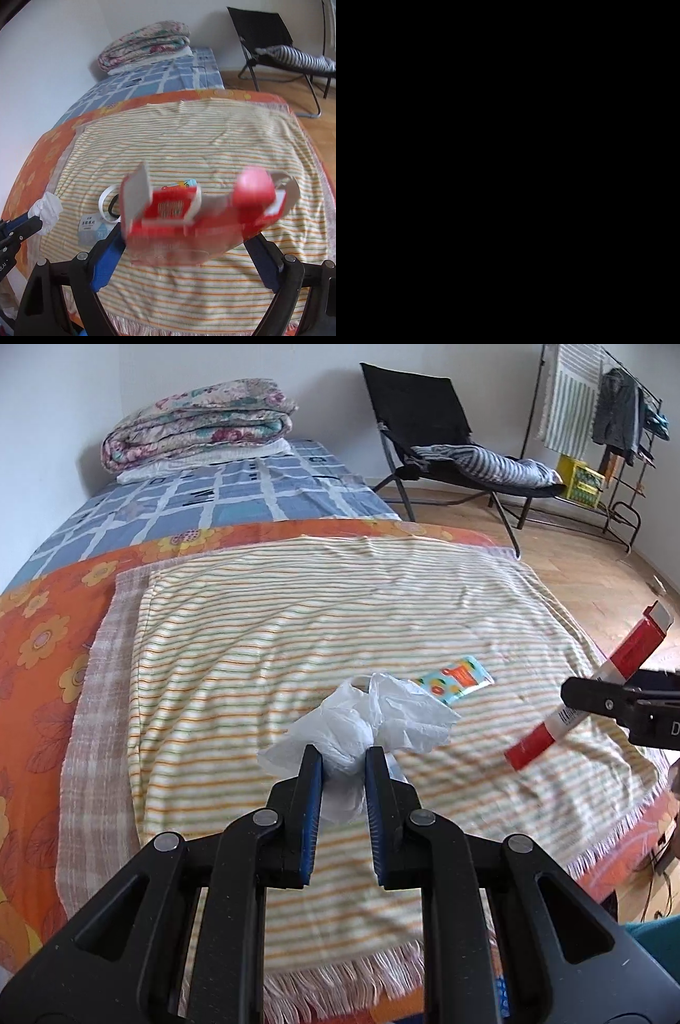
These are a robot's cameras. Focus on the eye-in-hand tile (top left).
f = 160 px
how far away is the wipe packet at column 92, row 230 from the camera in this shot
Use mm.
231 millimeters.

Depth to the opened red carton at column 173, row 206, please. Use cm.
7.3 centimeters.

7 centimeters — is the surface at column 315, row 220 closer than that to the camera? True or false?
False.

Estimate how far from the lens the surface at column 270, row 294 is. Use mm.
117 millimeters.

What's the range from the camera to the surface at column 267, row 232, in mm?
170 millimeters.

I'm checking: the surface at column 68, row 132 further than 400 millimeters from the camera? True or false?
True.

